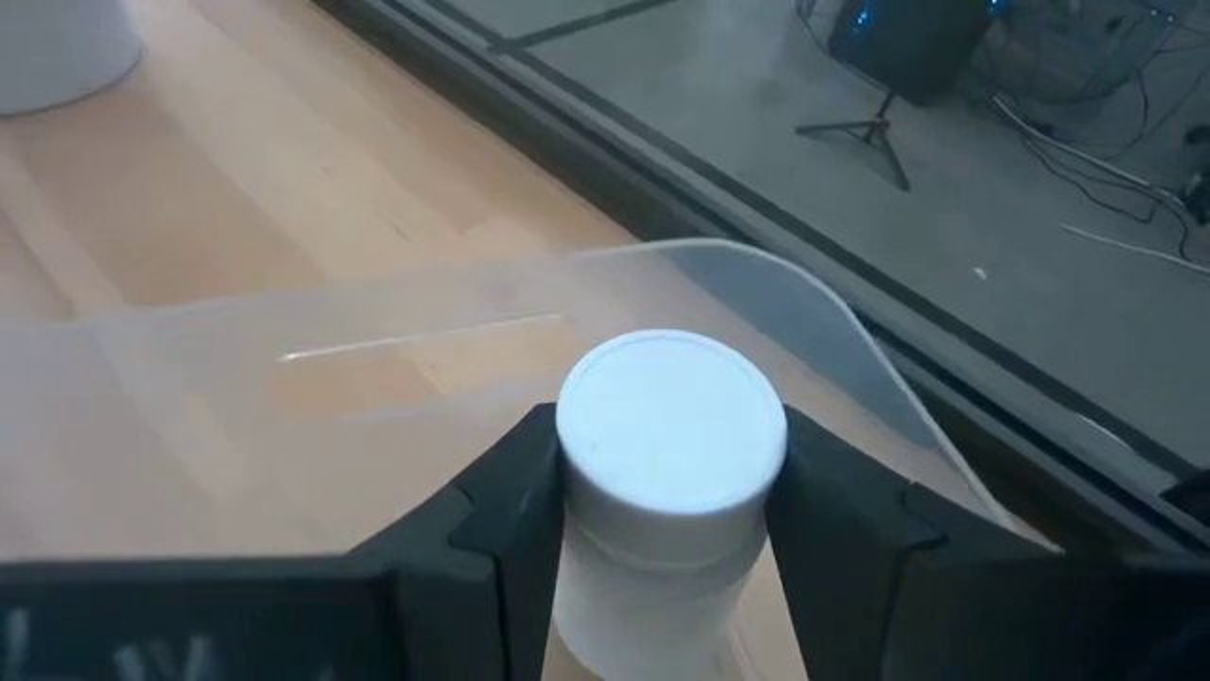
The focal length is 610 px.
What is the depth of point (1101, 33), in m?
2.273
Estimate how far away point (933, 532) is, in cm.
6.1
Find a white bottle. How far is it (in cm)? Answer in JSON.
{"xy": [670, 415], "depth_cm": 9.3}
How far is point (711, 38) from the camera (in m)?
2.481
